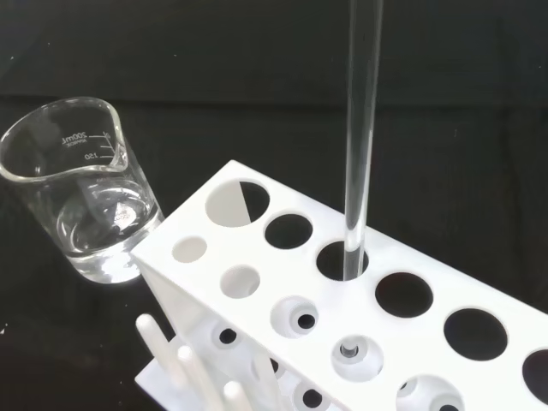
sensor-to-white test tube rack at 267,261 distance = 220 mm.
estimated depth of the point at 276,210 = 238 mm.
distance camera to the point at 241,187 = 268 mm.
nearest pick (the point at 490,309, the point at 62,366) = The point at 490,309.
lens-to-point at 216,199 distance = 255 mm.
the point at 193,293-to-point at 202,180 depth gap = 169 mm.
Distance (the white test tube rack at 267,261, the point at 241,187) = 60 mm.
